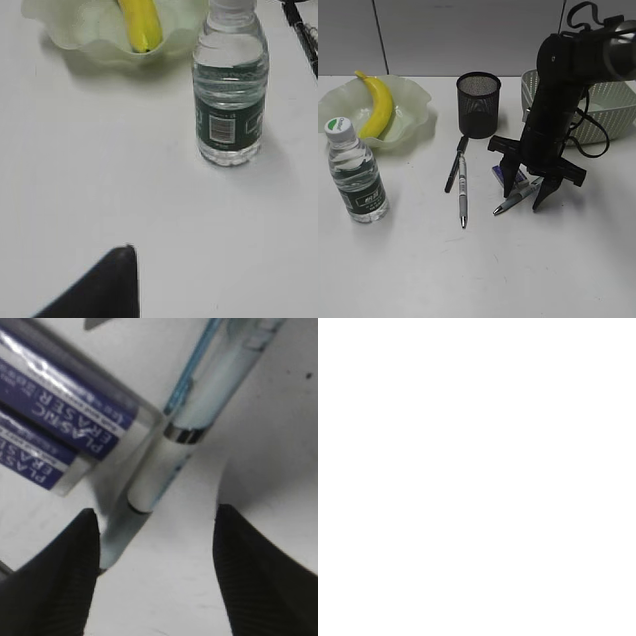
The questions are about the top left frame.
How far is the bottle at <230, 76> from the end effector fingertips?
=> The fingertips are 24.1 centimeters from the bottle at <230, 76>.
